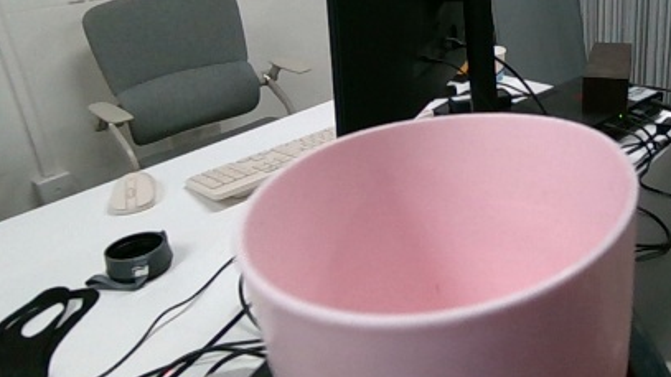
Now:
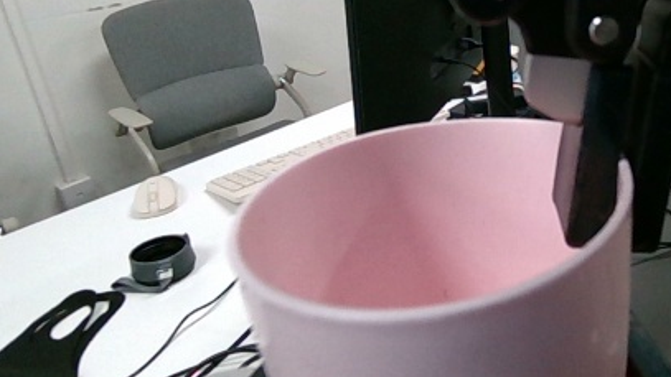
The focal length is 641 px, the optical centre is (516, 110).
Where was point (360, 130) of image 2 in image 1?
[344, 128]
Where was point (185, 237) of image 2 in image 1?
[162, 234]
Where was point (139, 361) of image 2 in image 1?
[111, 359]
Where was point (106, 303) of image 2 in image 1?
[79, 301]
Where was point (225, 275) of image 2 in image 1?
[201, 273]
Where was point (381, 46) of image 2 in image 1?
[363, 45]
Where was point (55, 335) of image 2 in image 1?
[26, 332]
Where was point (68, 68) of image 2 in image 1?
[47, 61]
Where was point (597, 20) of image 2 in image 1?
moved
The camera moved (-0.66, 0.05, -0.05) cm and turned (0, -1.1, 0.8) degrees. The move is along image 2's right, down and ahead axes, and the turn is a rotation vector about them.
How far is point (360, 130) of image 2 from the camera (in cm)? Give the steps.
In image 1: (344, 128)
Lens distortion: small
Corrected for the turn = (344, 128) rotated by (0, 1.1, -0.8) degrees = (357, 130)
Parallax in x = 357 - 360 = -3 px, too small to triangulate
Depth ~ 74.0 cm
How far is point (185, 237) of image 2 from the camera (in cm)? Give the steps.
In image 1: (162, 234)
Lens distortion: small
Corrected for the turn = (162, 234) rotated by (0, 1.1, -0.8) degrees = (180, 238)
Parallax in x = 180 - 185 = -5 px, too small to triangulate
Depth ~ 84.9 cm
